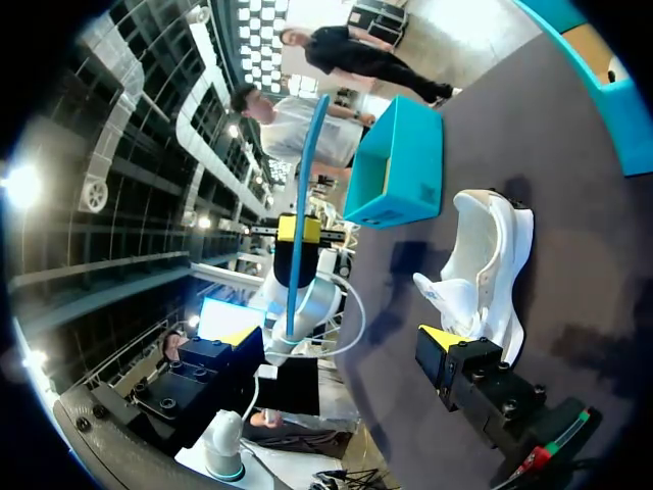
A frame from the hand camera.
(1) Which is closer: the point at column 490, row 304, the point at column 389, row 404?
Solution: point at column 490, row 304
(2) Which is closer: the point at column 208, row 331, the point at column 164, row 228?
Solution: point at column 208, row 331
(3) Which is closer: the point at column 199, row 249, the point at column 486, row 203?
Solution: point at column 486, row 203
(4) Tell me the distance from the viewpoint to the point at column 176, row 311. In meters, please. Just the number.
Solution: 5.04
